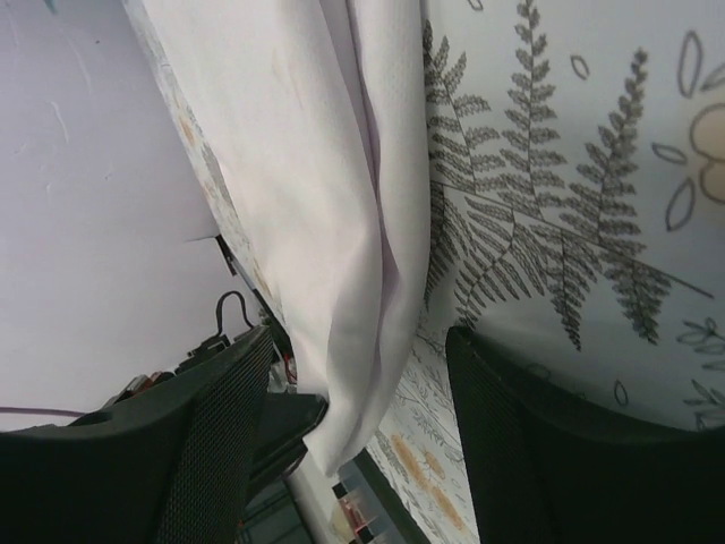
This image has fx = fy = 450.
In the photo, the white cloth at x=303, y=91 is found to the left of the gripper.
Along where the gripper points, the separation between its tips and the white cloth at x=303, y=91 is 3.2 cm.
